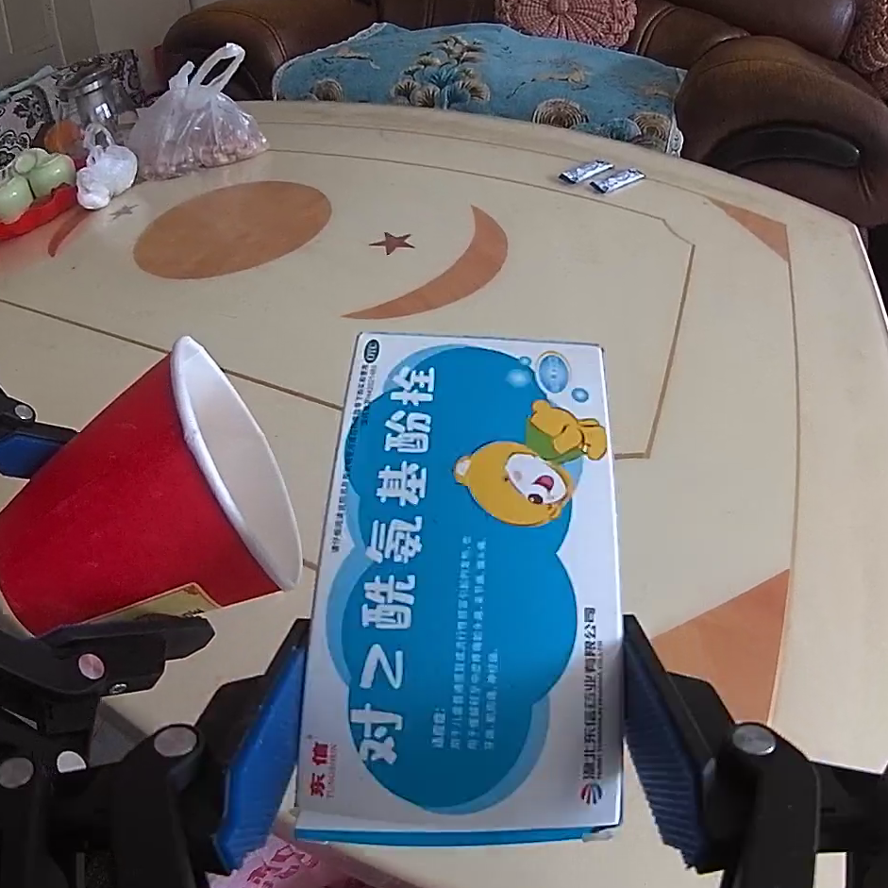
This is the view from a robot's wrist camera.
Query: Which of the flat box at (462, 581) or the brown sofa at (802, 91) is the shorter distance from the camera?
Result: Pretty sure it's the flat box.
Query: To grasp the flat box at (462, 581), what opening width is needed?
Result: 5.8 centimetres wide.
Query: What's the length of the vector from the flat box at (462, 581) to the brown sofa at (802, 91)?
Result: roughly 111.4 centimetres
